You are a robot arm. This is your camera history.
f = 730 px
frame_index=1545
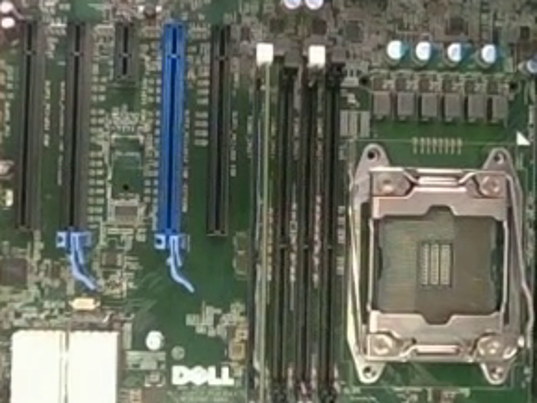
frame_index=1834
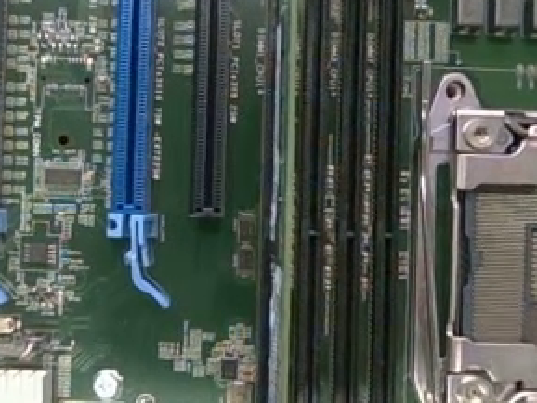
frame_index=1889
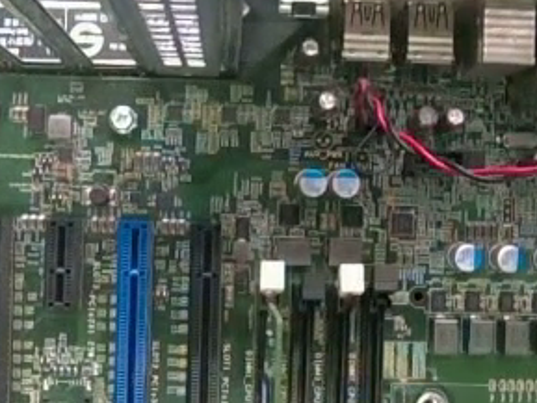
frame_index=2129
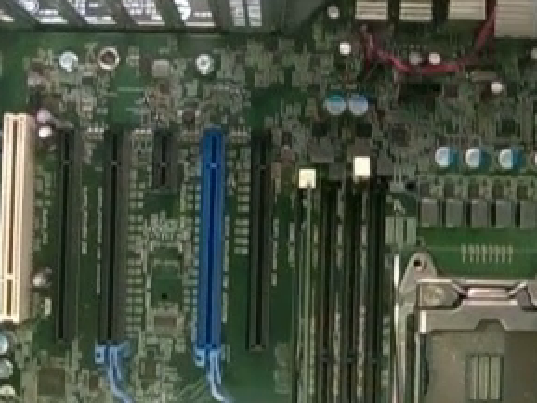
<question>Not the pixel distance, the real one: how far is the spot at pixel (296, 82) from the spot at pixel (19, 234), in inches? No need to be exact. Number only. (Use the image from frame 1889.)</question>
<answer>4</answer>
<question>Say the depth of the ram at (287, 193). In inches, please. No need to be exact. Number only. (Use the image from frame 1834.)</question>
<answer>8</answer>
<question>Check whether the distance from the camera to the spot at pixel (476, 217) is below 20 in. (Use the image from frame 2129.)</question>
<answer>Yes</answer>
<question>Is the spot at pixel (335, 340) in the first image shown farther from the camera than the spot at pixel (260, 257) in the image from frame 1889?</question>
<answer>Yes</answer>
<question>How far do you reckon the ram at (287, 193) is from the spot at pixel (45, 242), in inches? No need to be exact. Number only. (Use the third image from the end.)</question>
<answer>3</answer>
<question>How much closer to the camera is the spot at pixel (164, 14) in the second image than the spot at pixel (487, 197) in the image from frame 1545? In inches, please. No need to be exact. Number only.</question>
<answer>5</answer>
